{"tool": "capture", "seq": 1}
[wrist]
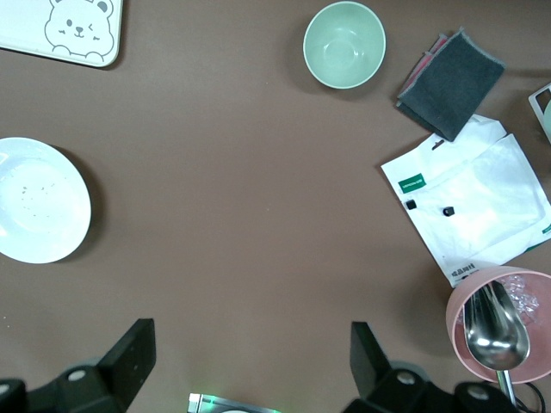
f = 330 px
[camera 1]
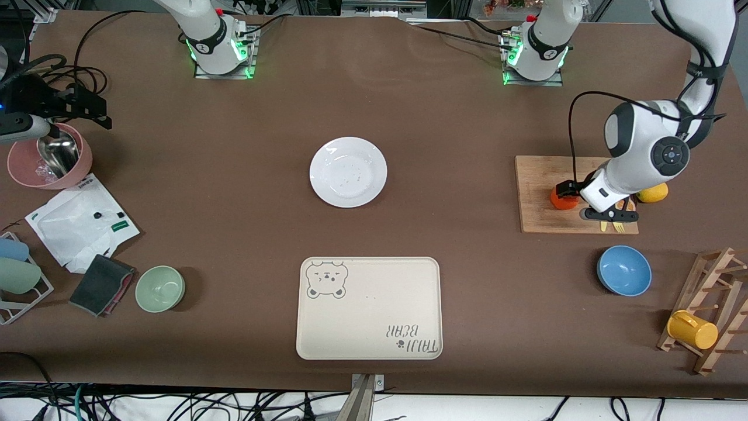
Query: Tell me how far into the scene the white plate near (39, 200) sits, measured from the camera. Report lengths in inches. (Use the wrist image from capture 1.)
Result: approx. 24 inches
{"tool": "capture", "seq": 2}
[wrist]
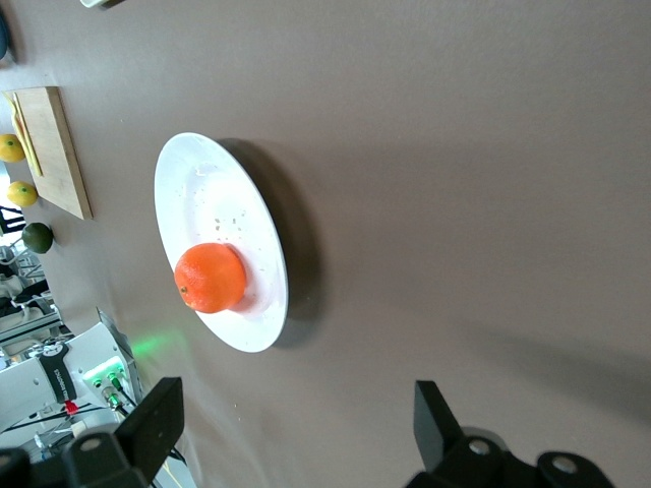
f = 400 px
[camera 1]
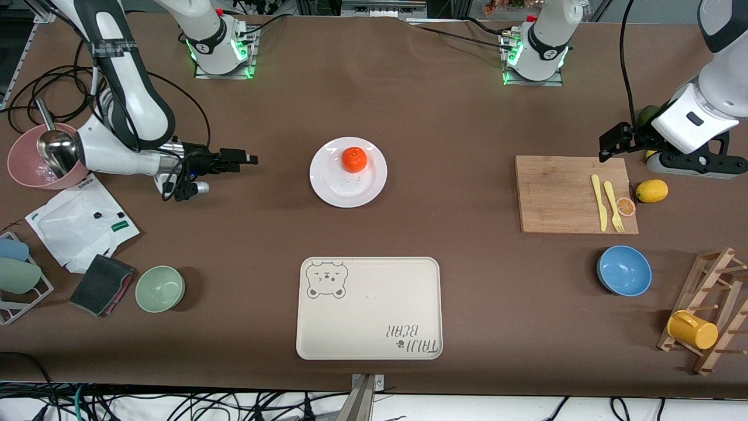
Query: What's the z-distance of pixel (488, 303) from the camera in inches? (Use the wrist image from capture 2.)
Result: approx. 9 inches
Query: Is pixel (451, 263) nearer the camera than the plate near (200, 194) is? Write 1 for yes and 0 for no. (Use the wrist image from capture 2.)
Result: 1
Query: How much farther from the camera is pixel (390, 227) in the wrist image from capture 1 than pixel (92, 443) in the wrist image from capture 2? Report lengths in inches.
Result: 19 inches
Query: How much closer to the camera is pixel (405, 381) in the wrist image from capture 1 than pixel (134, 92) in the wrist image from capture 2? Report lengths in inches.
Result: 14 inches
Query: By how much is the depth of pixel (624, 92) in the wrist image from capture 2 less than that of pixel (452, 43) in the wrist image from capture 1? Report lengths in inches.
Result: 14 inches
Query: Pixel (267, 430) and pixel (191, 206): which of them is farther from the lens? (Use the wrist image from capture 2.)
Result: pixel (267, 430)
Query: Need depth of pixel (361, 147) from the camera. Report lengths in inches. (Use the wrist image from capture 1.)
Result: approx. 22 inches
